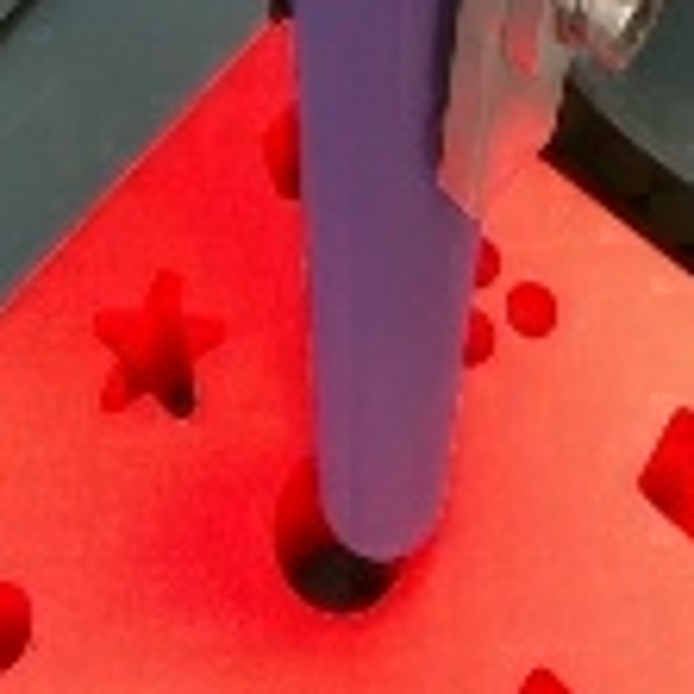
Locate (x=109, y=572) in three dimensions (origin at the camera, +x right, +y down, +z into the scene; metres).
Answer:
(-0.060, 0.042, 0.248)

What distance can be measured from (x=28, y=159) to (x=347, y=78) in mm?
258

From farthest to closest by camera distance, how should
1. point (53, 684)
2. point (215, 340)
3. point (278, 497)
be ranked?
1. point (215, 340)
2. point (278, 497)
3. point (53, 684)

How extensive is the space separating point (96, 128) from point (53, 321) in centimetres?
11.1

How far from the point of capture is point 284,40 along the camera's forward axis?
0.323 meters

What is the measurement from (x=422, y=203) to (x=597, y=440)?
0.132 m

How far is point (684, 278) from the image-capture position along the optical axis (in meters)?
0.287

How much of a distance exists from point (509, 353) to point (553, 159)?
7.0 cm

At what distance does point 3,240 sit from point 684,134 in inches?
9.95

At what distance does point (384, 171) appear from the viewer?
146 millimetres

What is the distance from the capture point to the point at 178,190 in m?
0.296

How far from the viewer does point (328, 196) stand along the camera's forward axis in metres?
0.157

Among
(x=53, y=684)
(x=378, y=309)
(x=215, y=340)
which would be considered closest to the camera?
(x=378, y=309)

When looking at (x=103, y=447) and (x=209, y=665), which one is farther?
(x=103, y=447)

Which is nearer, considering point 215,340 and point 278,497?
point 278,497

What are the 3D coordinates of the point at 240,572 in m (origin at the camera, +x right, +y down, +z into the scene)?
(-0.027, 0.042, 0.249)

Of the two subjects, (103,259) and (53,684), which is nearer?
(53,684)

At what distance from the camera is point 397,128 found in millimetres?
139

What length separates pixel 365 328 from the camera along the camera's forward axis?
174mm

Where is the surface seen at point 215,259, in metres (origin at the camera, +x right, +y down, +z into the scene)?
(-0.038, -0.020, 0.286)

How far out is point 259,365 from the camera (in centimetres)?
27.2

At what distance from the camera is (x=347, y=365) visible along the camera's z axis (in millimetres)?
185

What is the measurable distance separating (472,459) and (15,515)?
0.119 m
